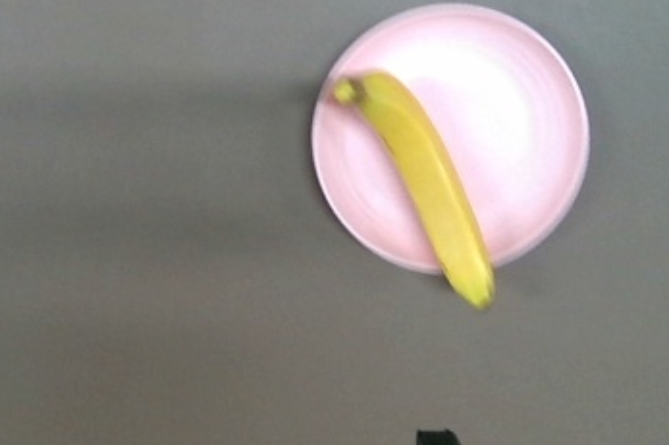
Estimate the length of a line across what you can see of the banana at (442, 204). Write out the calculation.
Actual size ≈ 18.3 cm
Edges: (362, 75), (495, 289)
Size in the image = √((495 − 362)² + (289 − 75)²) = 252 px
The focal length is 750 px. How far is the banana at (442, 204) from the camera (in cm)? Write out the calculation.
Depth = focal length × actual size / size in the image = 750 × 18.3 / 252 = 54.5 cm
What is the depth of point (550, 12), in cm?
54.5
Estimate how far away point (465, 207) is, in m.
0.536
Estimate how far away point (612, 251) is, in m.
0.571
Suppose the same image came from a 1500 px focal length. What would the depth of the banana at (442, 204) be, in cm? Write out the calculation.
Depth = focal length × actual size / size in the image = 1500 × 18.3 / 252 = 108.9 cm
